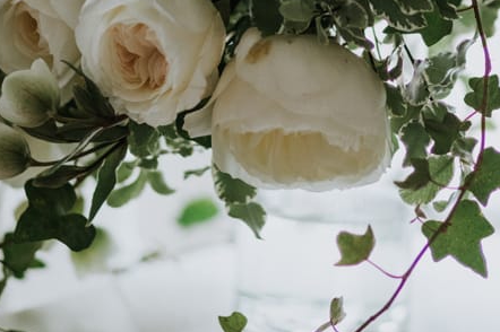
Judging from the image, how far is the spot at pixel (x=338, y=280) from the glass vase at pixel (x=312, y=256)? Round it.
2 cm
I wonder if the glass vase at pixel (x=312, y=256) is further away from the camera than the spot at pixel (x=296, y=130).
Yes
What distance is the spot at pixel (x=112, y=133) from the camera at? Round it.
91 cm
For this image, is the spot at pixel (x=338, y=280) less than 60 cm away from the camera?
No
